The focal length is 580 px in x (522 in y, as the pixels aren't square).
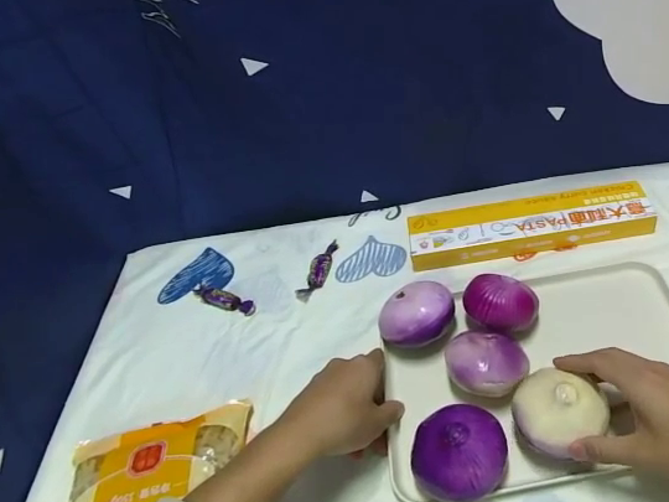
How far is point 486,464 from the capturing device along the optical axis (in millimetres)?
464

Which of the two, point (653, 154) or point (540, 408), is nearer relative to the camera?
point (540, 408)

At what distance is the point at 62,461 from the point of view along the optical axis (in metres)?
0.628

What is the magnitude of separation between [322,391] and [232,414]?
0.130 m

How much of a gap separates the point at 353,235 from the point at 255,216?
0.133 m

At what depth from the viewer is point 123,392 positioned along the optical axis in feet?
2.197

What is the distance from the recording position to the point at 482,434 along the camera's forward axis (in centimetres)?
47.6

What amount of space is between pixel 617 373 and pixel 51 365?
542mm

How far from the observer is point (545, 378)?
1.561ft

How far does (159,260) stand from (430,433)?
0.441 metres

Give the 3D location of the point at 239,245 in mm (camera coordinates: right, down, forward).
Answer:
(-116, -11, 778)

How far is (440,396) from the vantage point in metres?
0.568

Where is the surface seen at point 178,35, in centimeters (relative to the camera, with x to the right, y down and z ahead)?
(-14.6, -22.6, 56.5)

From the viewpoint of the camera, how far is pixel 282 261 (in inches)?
28.63

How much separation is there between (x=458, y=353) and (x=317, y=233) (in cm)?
29.0

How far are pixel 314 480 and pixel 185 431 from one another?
0.412 ft

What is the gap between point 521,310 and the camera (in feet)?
1.787

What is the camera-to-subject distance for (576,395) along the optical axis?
45.3cm

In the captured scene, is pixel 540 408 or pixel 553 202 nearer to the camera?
pixel 540 408

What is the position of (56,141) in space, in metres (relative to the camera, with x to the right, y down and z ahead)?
(-0.273, -0.126, 0.642)
